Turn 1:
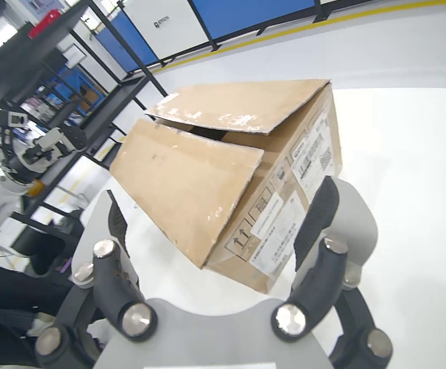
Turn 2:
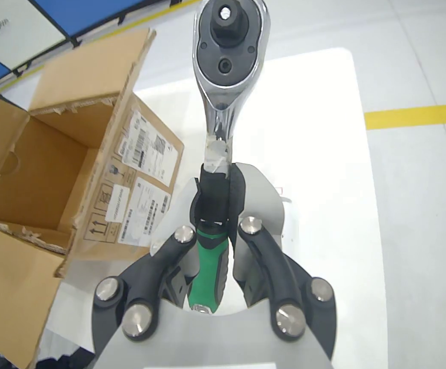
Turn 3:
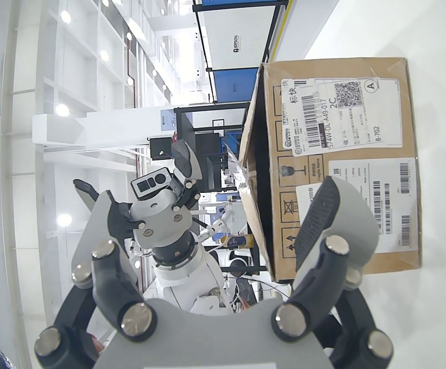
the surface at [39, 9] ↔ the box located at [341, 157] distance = 666.0 centimeters
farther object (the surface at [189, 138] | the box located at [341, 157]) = the surface at [189, 138]
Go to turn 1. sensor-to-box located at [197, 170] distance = 23.9 centimeters
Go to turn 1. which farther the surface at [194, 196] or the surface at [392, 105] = the surface at [392, 105]
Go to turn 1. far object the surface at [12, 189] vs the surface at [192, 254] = the surface at [12, 189]
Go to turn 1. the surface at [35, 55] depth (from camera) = 69.0 centimeters
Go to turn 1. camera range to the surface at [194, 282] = 37.2 centimeters
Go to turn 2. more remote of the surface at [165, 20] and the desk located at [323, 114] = the surface at [165, 20]
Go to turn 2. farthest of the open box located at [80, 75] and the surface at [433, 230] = the surface at [433, 230]
